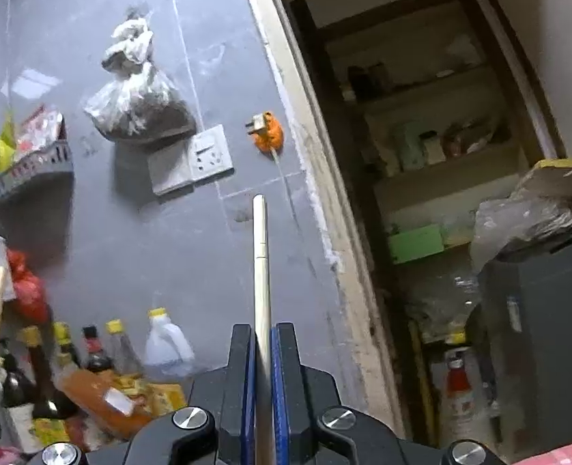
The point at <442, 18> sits seventy-two inches from the camera.
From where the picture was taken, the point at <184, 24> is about thirty-one inches away.
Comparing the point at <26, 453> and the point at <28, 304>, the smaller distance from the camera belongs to the point at <26, 453>.
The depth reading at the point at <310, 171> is twenty-eight inches.
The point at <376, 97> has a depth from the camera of seventy-seven inches.
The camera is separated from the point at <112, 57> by twenty-nine inches.
